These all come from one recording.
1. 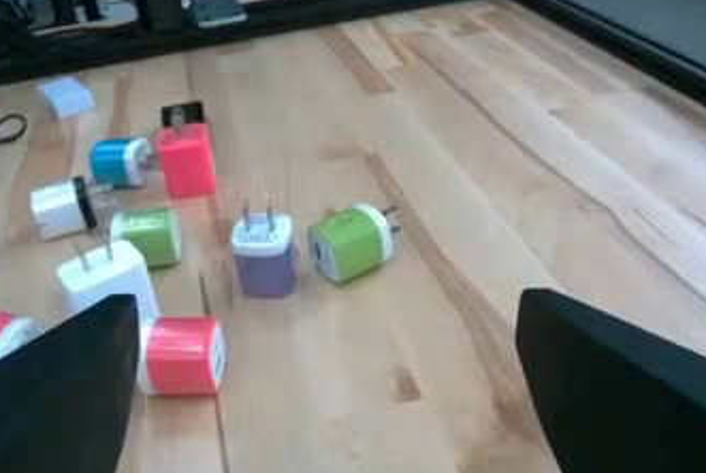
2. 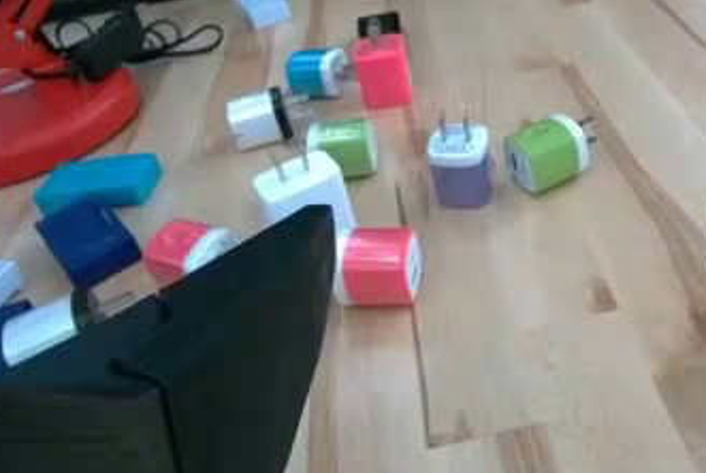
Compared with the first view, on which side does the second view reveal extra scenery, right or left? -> left
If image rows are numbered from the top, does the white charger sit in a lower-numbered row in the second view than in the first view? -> yes
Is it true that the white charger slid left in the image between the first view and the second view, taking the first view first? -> no
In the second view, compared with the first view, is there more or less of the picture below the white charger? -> more
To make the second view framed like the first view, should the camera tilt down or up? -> up
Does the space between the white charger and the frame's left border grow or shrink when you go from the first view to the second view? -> grow
